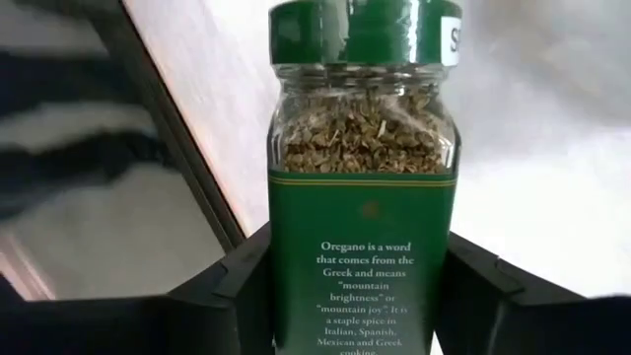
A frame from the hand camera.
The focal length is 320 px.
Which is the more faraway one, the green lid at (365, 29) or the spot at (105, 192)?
the spot at (105, 192)

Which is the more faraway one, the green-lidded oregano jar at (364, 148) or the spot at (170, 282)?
the spot at (170, 282)

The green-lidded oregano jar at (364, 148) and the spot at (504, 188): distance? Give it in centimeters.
16.6 cm

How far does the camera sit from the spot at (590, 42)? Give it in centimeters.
17.1 cm

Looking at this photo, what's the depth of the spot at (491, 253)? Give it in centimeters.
7.8 cm

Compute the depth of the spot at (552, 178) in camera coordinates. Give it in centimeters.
19.2 cm

